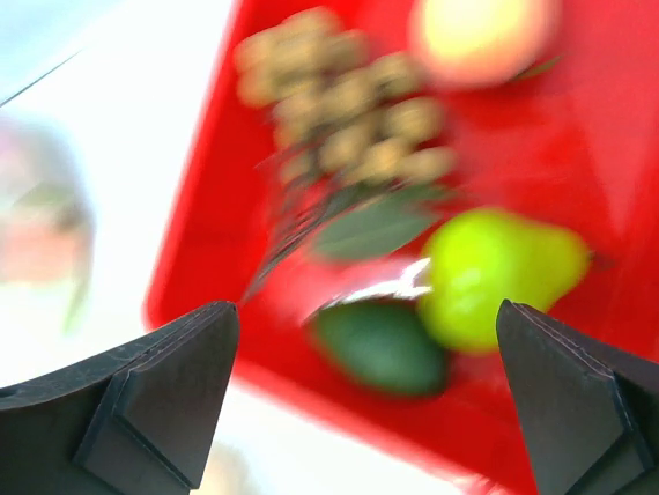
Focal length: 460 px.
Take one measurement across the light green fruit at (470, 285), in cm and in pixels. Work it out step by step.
Actual size ≈ 8.8 cm
Edges: (425, 320), (551, 226)
Apparent size = sqrt((551 - 425)^2 + (320 - 226)^2) = 157 px
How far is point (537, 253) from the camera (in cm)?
23.3
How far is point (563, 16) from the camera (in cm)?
28.8
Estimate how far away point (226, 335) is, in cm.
14.2
